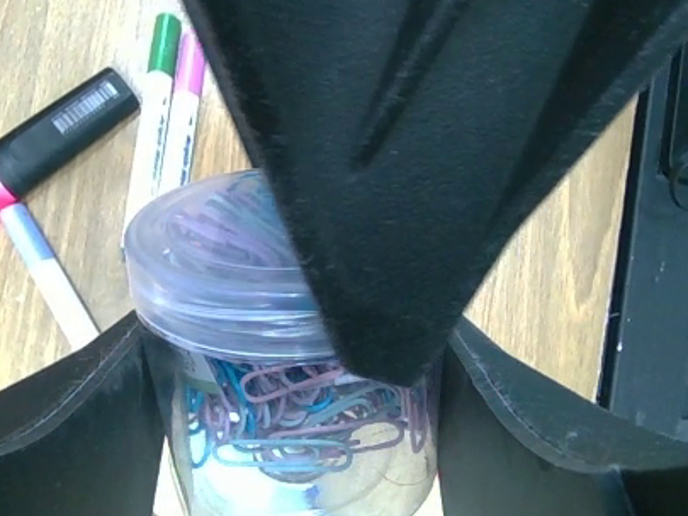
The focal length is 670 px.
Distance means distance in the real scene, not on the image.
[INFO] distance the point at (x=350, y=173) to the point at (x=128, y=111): 267 mm.
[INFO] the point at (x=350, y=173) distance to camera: 77 mm.
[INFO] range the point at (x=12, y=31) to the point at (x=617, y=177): 322 mm.
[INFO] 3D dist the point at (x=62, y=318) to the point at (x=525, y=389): 264 mm.
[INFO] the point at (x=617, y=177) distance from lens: 363 mm.
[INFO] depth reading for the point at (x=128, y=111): 315 mm.
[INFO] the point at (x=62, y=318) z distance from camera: 306 mm.
